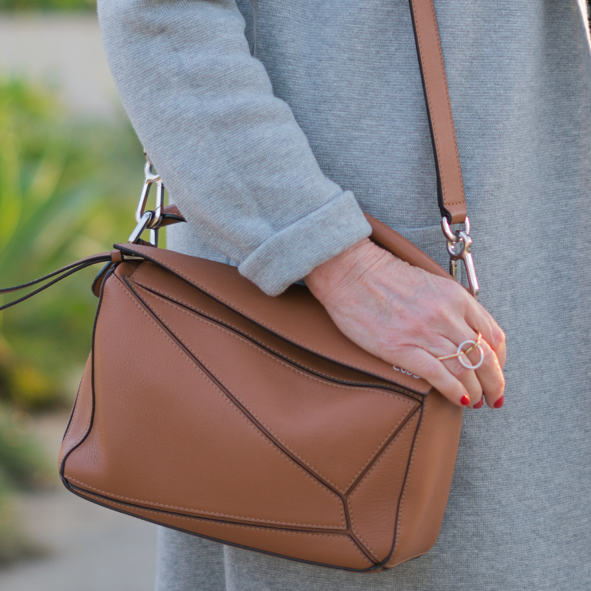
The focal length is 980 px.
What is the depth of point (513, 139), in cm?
73.8
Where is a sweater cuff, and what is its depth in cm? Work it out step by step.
Pixel: (305, 244)
Edges: (250, 279), (360, 210)
Apparent size = sqrt((360 - 250)^2 + (279 - 210)^2) = 130 px
Actual size ≈ 8.8 cm
Depth = focal length * actual size / apparent size = 980 * 8.8 / 130 = 66.3 cm
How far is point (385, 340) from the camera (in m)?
0.663
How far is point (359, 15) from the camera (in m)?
0.732
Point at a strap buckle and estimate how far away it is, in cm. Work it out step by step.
Pixel: (149, 214)
Edges: (145, 150), (149, 243)
Apparent size = sqrt((149 - 145)^2 + (243 - 150)^2) = 93 px
Actual size ≈ 7.0 cm
Depth = focal length * actual size / apparent size = 980 * 7.0 / 93 = 73.8 cm
